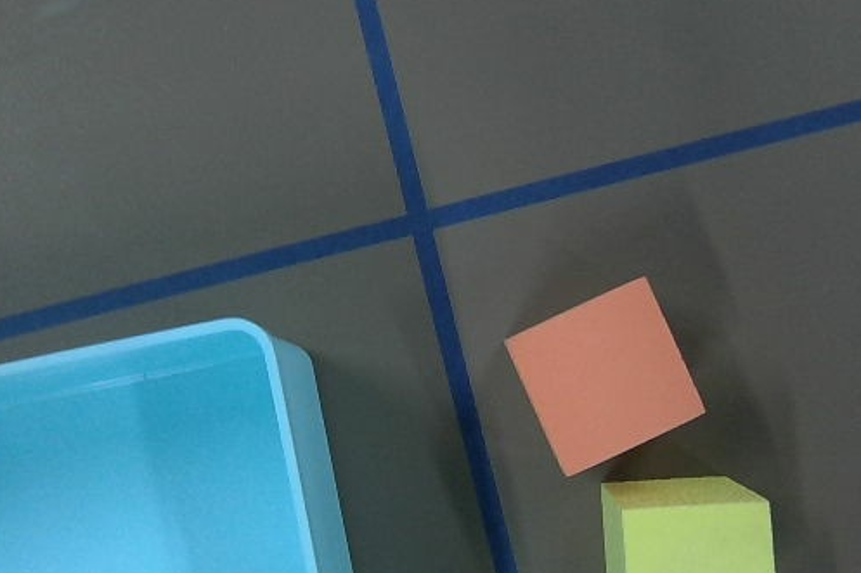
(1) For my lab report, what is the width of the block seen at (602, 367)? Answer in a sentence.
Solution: The block seen at (602, 367) has a width of 63 mm.
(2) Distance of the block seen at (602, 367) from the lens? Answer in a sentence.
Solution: The range from the camera to the block seen at (602, 367) is 328 mm.
